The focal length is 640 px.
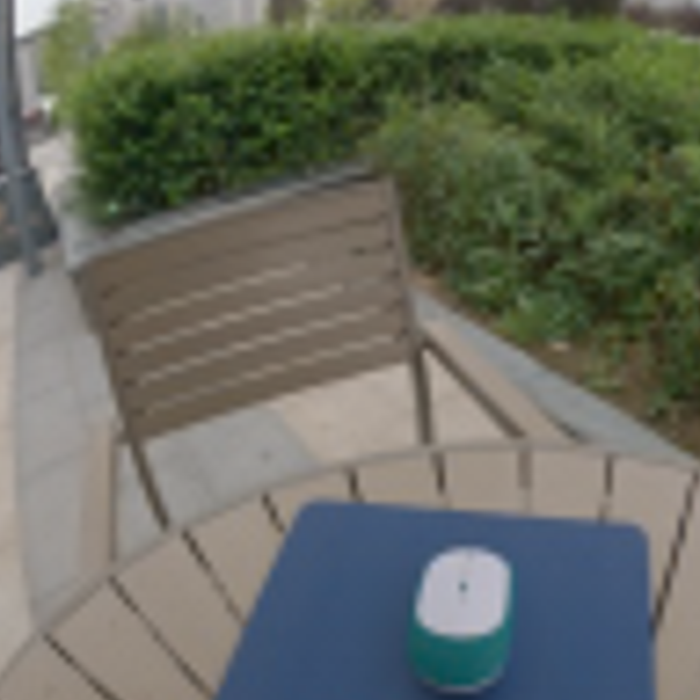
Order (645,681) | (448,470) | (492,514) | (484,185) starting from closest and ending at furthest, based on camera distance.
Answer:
(645,681) → (492,514) → (448,470) → (484,185)

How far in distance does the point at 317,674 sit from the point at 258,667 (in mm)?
39

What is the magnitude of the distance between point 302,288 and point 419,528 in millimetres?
566

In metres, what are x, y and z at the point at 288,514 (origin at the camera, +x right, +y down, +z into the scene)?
(-0.050, 0.122, 0.478)

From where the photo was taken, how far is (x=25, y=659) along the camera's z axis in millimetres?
387

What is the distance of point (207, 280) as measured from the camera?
920 mm

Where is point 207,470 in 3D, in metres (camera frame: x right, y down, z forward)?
(-0.424, 0.327, 1.823)

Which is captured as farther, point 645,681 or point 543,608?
point 543,608

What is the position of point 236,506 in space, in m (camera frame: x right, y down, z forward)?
(-0.093, 0.119, 0.496)

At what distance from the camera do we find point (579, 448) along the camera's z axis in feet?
1.62

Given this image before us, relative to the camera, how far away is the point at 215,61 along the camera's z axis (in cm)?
288.7

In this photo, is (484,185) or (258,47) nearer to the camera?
(484,185)

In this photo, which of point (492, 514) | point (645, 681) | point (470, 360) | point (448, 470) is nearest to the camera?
point (645, 681)

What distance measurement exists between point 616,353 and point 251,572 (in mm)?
1785

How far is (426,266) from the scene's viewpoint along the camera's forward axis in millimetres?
2604

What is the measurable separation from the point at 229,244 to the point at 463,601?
2.319ft

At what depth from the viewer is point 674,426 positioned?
1.60 m

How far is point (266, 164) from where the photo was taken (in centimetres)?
324.9

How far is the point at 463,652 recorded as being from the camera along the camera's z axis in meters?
0.31

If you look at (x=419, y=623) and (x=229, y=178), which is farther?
(x=229, y=178)

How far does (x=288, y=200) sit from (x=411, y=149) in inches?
71.20

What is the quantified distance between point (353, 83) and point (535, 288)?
67.82 inches

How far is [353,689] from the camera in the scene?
0.33 meters
